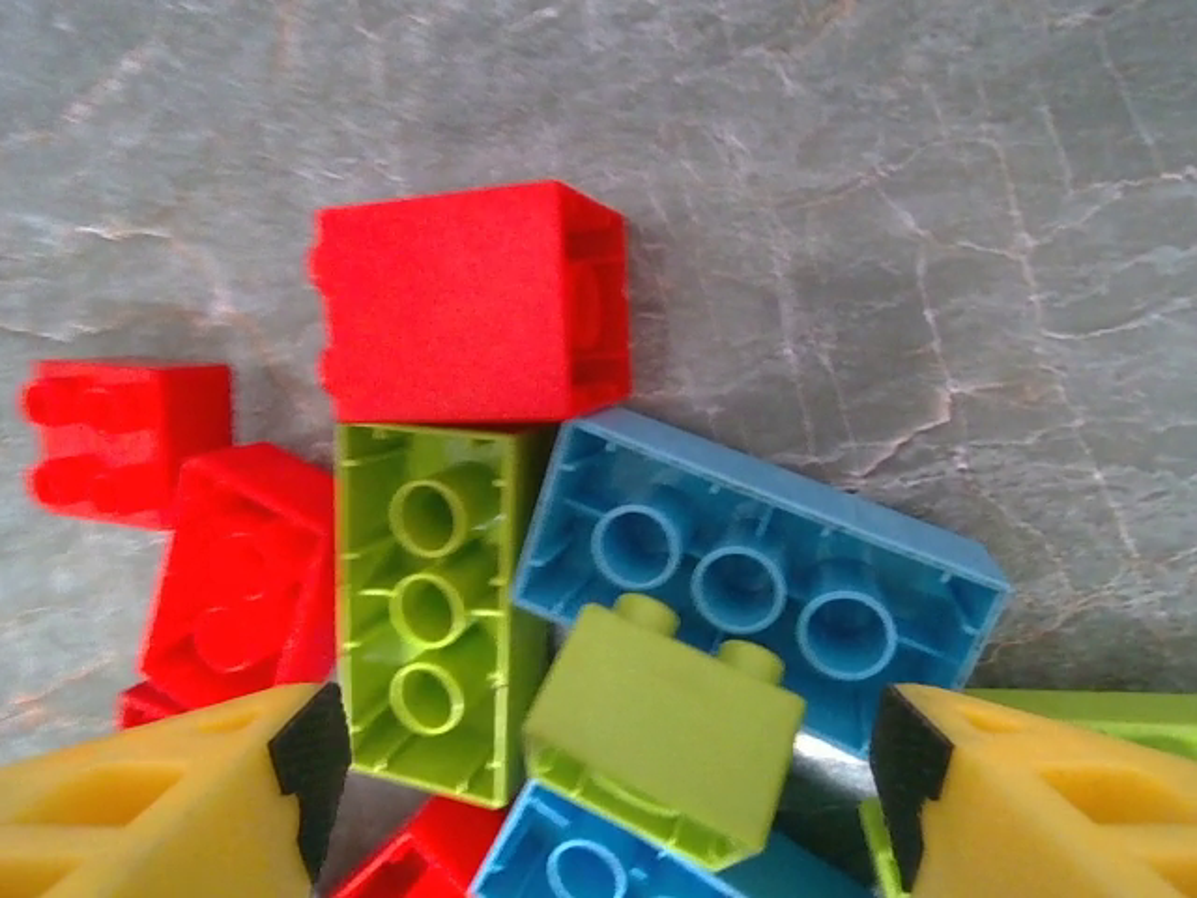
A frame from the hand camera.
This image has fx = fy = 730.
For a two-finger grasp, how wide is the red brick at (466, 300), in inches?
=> 1.3
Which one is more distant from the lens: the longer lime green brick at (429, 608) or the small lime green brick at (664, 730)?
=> longer lime green brick
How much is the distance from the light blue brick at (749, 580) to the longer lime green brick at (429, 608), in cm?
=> 5.5
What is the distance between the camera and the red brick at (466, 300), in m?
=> 0.101
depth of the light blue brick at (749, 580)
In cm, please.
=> 11.1
